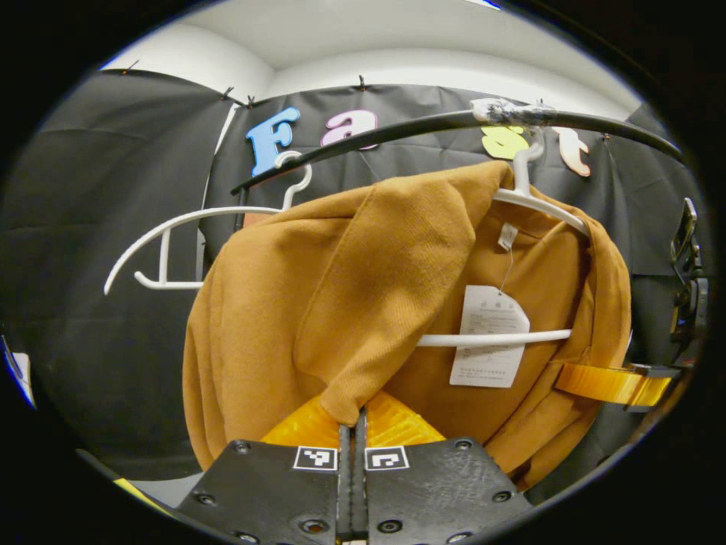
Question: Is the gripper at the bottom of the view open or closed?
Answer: Closed on fabric

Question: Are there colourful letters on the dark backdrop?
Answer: Yes, there are.

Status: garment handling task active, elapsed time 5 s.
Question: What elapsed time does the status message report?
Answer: 5 s

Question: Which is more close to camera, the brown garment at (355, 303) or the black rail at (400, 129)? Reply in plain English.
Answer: I'd say the brown garment.

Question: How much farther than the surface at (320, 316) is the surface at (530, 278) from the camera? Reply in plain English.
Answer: Looks like 38 mm.

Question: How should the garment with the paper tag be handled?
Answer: Move it gently so that neither the fabric nor the attached tag is torn.

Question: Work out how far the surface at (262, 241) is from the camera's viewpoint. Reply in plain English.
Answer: It's 95 mm away.

